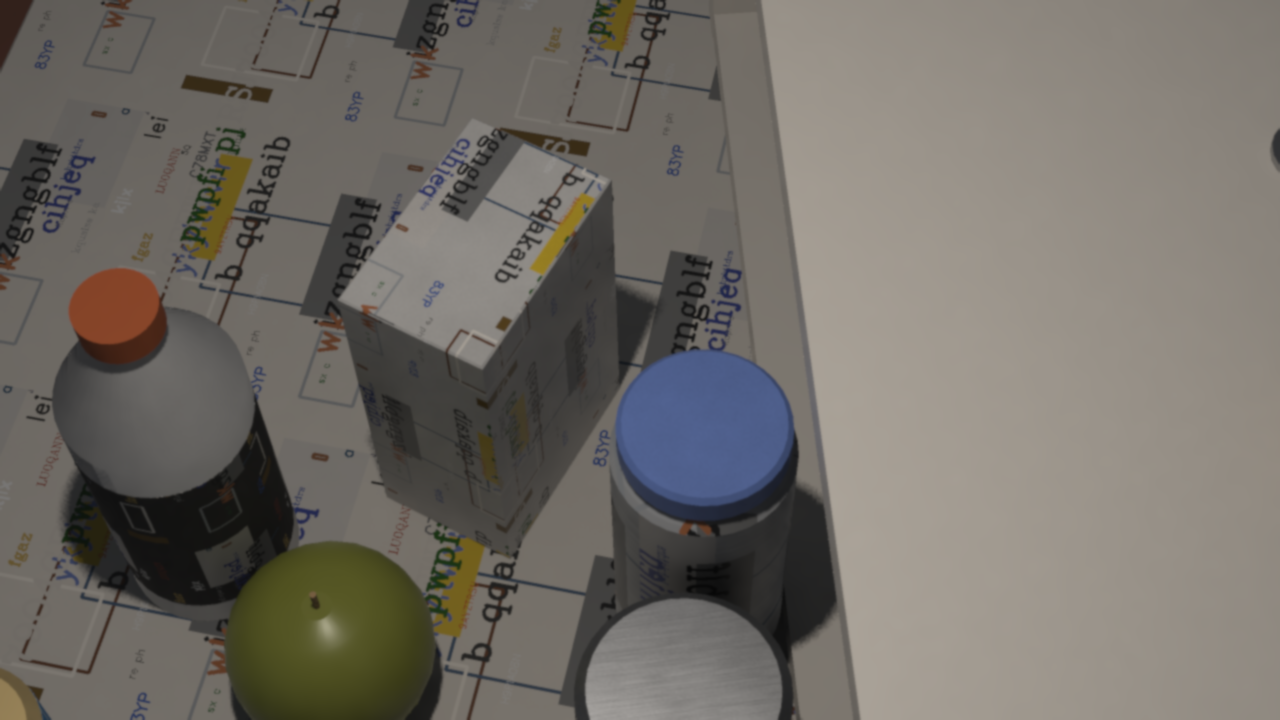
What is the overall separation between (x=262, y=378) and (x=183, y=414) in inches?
6.74

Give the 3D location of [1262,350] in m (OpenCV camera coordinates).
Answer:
(0.200, -0.003, 0.668)

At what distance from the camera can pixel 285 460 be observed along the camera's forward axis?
34.09 inches

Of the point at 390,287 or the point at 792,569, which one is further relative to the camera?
the point at 792,569

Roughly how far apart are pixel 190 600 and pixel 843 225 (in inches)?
11.98

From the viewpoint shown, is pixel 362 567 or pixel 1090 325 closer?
pixel 1090 325

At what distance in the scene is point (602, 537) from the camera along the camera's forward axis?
846mm

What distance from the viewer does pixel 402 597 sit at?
76.8 centimetres

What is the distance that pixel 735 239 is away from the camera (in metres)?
0.920

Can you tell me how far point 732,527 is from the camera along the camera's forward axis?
70.2 centimetres

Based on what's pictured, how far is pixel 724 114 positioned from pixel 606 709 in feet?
1.130

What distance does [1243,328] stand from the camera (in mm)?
673

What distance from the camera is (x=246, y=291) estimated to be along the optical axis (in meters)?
0.909

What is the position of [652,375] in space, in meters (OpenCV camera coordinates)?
(0.004, 0.005, 0.711)

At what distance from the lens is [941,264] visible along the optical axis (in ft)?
2.252

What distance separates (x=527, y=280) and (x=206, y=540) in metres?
0.160

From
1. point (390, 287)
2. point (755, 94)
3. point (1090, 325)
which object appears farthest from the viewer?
point (755, 94)
